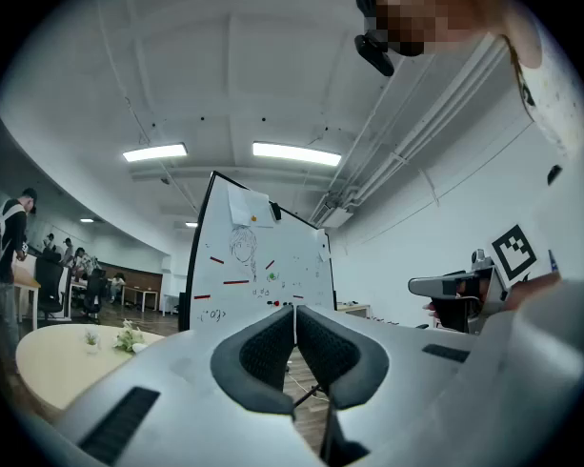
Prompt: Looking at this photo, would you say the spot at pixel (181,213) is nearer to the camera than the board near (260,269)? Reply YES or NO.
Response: NO.

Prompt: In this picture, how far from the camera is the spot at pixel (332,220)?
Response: Roughly 3.80 metres.

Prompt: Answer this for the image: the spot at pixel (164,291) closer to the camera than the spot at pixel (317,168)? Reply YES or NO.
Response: NO.

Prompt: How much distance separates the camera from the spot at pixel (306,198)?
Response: Roughly 3.80 metres.

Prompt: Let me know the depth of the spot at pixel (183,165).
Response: Roughly 2.65 metres.

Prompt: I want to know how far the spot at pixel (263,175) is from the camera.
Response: Roughly 3.10 metres.

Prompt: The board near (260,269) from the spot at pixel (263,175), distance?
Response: Roughly 2.85 metres.

